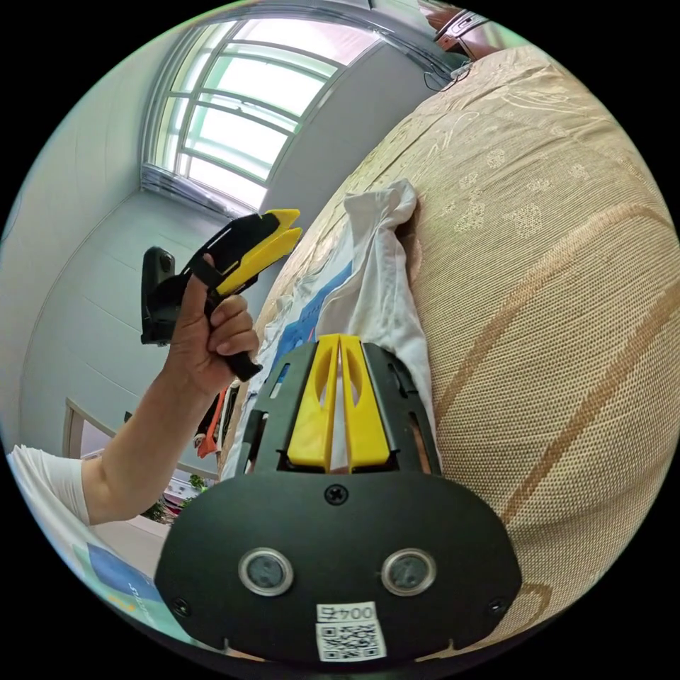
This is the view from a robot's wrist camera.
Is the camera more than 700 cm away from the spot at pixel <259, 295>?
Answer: no
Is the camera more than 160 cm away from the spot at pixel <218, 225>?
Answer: yes
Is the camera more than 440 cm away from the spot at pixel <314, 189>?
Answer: no
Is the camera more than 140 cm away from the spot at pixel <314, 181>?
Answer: yes
